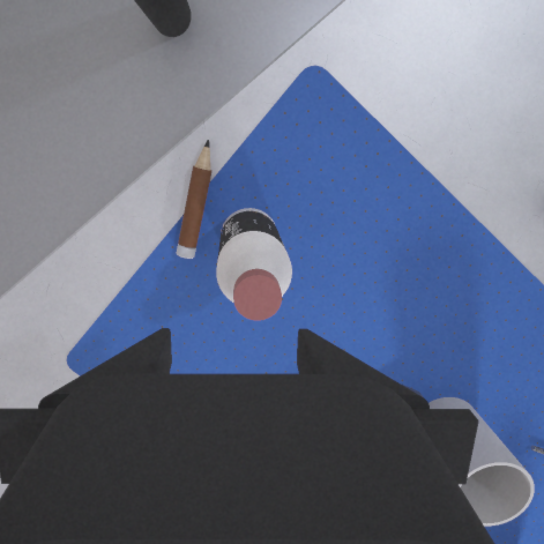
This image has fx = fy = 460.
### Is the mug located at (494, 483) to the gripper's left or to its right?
Going by the photo, right.

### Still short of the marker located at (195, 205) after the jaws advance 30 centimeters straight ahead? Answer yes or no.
no

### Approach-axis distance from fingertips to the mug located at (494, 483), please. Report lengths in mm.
207 millimeters along the approach axis.

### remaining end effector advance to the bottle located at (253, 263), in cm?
12.9 centimeters forward.

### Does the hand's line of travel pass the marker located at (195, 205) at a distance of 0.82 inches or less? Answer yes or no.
no

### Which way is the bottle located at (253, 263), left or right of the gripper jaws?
Easy: right.

